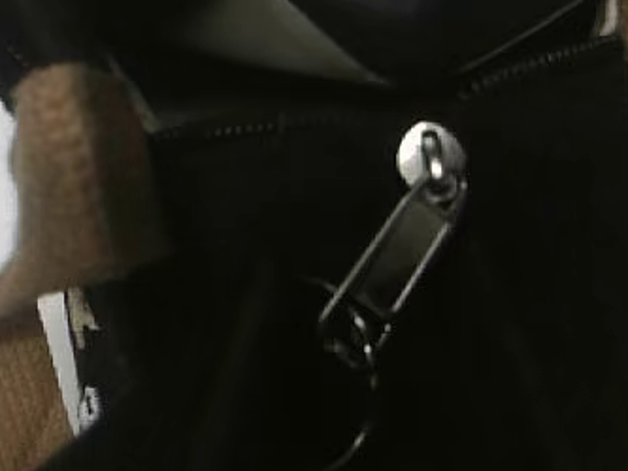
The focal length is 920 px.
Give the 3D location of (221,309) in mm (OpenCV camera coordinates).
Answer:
(-10, 8, 104)

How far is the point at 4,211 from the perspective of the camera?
0.291m

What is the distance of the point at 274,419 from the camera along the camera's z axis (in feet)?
0.362

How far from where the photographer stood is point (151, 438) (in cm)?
8.2

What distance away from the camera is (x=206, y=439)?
0.081m

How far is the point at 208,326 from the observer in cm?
10.0

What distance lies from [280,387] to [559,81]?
2.06 inches

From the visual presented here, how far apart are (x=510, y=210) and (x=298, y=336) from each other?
3.1 centimetres

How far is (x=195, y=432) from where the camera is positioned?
8.2cm

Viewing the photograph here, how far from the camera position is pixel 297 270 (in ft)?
0.382

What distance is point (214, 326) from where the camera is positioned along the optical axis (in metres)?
0.100

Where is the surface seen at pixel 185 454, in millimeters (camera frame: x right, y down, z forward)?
(-10, 18, 79)

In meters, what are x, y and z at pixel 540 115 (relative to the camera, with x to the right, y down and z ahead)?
(0.029, -0.015, 0.117)

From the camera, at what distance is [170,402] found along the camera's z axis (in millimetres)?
87
